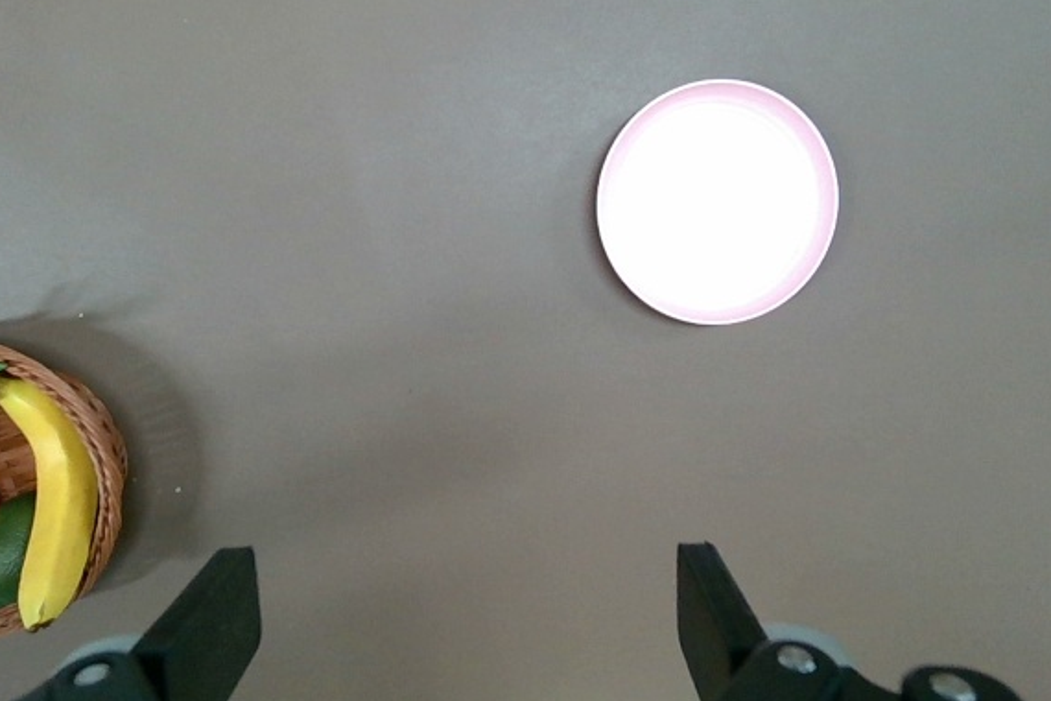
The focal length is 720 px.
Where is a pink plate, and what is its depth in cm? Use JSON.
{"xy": [716, 203], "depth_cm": 59.5}
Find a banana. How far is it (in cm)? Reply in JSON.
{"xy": [52, 487], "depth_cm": 54.6}
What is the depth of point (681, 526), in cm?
63.3
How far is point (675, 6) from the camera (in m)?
0.580
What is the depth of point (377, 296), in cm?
60.4
